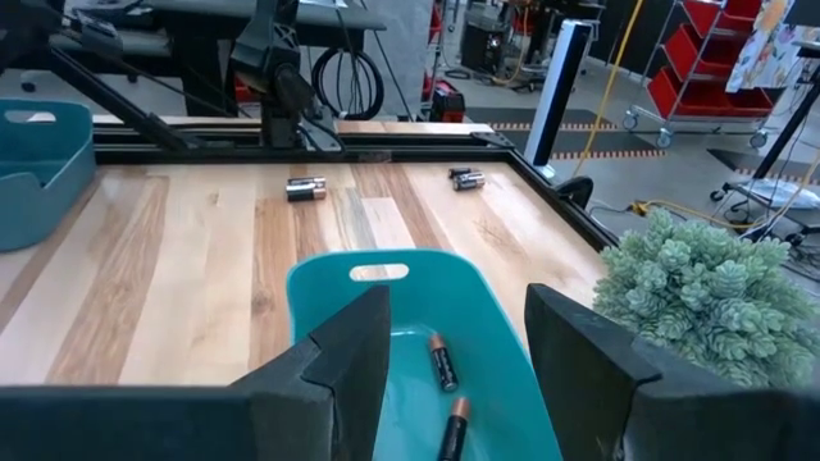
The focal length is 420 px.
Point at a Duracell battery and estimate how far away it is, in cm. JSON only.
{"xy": [449, 382], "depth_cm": 31.4}
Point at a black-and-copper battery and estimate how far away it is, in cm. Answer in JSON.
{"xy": [468, 181], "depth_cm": 60.4}
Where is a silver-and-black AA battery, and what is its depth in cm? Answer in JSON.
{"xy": [300, 192], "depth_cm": 52.0}
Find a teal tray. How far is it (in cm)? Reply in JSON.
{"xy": [46, 145], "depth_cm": 49.9}
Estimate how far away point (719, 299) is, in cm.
27.2
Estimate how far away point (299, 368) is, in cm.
6.5
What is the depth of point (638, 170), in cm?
294.9
